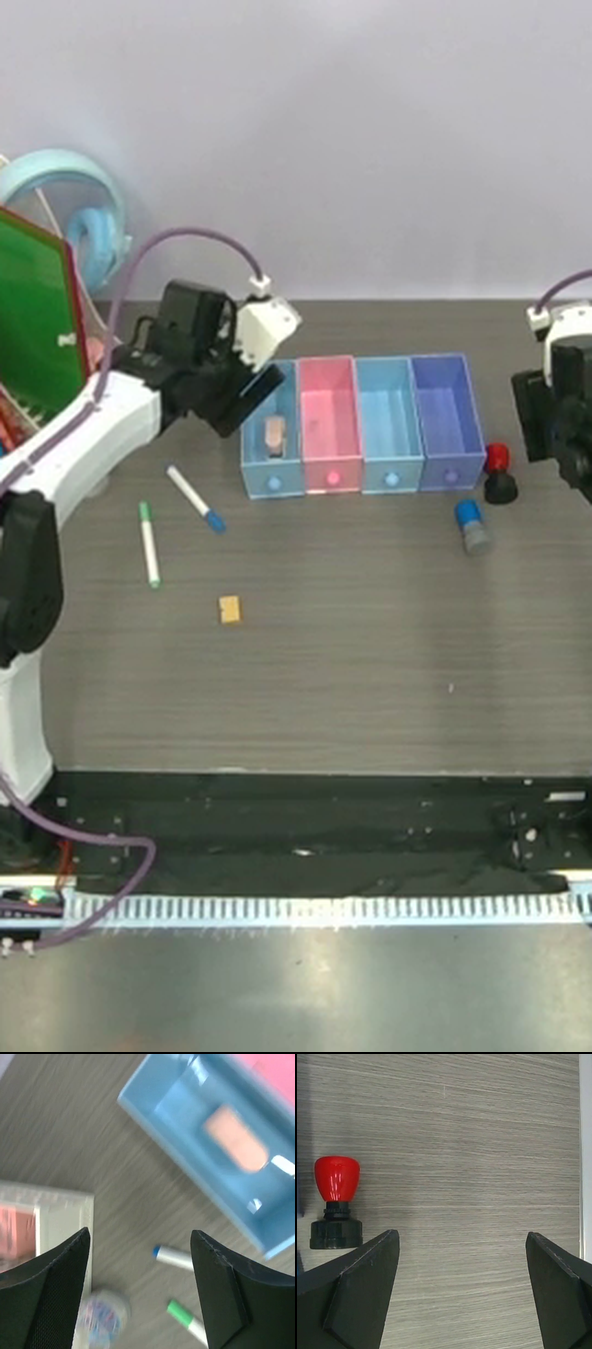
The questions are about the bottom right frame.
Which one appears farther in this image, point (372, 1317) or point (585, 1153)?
point (585, 1153)

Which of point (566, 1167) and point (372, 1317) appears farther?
point (566, 1167)

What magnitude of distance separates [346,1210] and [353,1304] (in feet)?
0.54

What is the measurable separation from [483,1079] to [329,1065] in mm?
154

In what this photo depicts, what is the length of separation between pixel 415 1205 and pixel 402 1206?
0.01m

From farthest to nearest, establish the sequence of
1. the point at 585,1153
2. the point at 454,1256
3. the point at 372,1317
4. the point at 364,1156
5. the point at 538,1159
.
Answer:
the point at 585,1153 → the point at 538,1159 → the point at 454,1256 → the point at 364,1156 → the point at 372,1317

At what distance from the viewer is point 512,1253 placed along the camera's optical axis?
0.32 meters

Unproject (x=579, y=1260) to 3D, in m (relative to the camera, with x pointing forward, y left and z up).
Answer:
(0.098, -0.048, -0.021)

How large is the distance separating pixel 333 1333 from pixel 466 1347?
0.25 metres

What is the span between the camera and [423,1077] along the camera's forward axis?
0.960 feet

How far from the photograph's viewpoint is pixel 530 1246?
0.447ft

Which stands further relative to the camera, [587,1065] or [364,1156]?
[587,1065]

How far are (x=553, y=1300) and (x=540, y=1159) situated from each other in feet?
0.84

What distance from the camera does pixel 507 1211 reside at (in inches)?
12.41

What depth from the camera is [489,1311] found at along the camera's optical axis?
30.5 cm

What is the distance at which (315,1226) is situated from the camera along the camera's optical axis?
235mm

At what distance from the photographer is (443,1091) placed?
298mm

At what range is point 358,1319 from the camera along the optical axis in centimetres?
9.7

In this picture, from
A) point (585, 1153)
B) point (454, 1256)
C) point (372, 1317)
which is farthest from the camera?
point (585, 1153)

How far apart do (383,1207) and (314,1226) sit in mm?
64

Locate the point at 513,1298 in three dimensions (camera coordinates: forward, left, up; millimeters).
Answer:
(315, -78, -108)

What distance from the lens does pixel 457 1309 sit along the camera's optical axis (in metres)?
0.29

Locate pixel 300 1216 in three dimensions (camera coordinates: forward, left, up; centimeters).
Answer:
(25.6, 12.4, -1.3)
